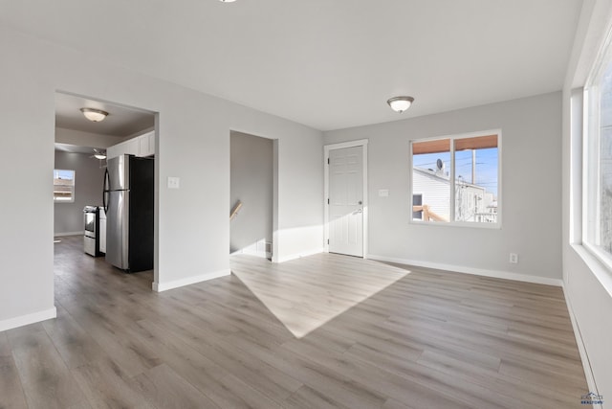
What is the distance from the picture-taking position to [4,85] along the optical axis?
2.49 metres

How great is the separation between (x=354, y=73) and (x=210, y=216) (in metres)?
2.56

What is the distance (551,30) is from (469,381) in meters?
2.78

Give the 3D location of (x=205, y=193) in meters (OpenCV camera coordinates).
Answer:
(-1.35, -0.15, 3.99)

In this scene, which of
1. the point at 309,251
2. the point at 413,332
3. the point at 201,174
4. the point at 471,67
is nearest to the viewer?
the point at 413,332

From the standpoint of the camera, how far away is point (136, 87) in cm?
330

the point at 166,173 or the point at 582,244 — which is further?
the point at 166,173

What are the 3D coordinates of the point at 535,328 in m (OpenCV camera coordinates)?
(1.94, 1.05, 2.54)

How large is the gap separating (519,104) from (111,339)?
210 inches

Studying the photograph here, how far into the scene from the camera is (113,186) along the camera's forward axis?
470 centimetres

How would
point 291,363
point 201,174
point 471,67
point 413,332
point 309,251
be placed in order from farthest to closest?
point 309,251
point 201,174
point 471,67
point 413,332
point 291,363

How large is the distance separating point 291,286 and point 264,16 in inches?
114

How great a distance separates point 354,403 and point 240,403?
24.1 inches

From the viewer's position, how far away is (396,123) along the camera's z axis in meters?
5.21

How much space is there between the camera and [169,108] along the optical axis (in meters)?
3.60

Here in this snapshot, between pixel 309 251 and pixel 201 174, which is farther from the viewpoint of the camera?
pixel 309 251

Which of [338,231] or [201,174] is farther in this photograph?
[338,231]

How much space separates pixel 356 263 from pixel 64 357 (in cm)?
394

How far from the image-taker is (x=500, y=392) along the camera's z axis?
170 cm

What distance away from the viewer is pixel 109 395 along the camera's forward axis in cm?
167

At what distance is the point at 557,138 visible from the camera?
12.5 ft

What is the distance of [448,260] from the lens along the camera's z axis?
4660 millimetres

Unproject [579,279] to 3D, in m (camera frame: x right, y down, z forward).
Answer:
(2.03, 0.55, 2.21)
